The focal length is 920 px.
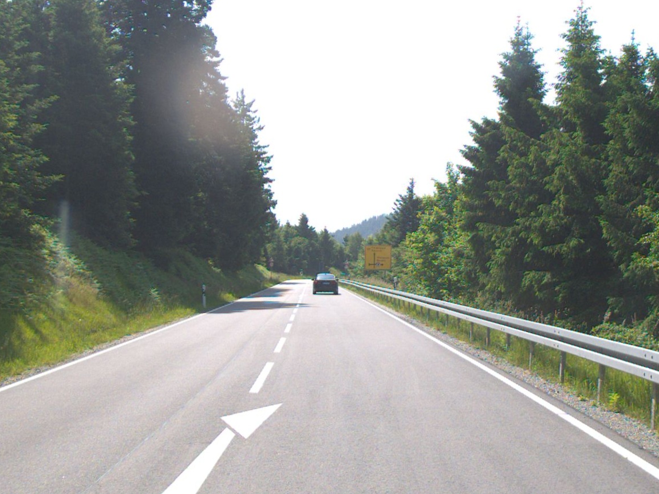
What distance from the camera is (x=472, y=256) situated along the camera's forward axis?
46.1 meters

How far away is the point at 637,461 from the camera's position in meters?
7.58

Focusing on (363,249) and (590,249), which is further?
(363,249)

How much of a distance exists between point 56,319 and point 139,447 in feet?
57.6

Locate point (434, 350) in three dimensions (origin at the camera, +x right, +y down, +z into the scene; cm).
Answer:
(215, 201, 1869)

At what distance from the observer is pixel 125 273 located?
1537 inches

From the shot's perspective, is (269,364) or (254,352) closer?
(269,364)

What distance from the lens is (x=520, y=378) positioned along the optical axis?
13.8 meters

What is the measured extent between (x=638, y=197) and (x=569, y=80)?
10045 mm

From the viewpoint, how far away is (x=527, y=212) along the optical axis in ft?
128

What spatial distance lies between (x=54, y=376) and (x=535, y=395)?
7479 millimetres

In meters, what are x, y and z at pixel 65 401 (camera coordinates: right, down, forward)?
(-3.27, 1.83, 11.59)

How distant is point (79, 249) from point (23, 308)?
12415 millimetres

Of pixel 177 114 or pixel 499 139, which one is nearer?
pixel 499 139

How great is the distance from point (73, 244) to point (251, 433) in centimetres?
3042

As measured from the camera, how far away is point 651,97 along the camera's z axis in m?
32.0

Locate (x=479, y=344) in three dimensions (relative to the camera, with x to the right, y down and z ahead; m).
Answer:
(3.30, 2.05, 20.10)

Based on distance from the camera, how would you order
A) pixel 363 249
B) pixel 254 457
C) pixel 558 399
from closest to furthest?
pixel 254 457
pixel 558 399
pixel 363 249

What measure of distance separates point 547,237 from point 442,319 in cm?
1054

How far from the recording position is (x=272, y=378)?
44.8ft

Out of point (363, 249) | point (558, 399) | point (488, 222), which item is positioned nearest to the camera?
point (558, 399)

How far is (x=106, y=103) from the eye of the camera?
43.0 m

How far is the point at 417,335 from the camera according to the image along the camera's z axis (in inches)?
925
